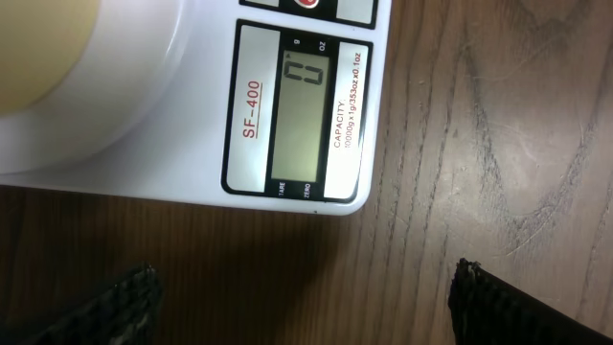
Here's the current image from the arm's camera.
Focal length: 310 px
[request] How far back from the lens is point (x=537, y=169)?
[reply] 15 cm.
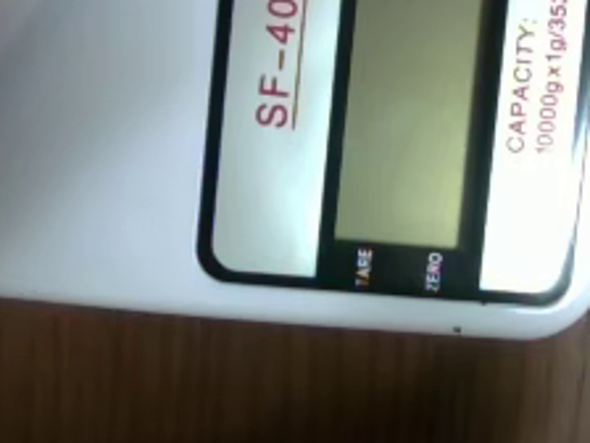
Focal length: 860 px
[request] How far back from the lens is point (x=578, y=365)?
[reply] 14 cm.
